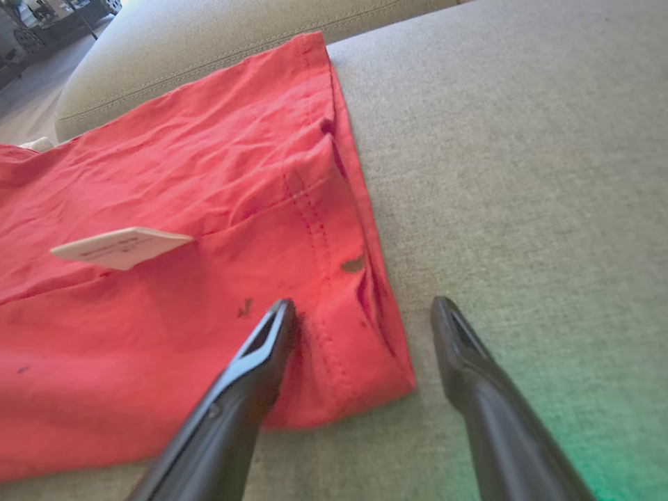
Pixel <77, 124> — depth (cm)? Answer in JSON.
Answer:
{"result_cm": 44.9}
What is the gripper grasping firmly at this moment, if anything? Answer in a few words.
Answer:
nothing
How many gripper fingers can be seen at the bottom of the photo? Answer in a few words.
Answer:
two fingers
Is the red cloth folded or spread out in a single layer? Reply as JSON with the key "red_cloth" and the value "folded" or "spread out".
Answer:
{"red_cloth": "folded"}
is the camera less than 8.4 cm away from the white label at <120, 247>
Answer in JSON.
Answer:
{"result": false}
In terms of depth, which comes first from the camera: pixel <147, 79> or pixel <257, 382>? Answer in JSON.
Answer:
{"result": "pixel <257, 382>"}
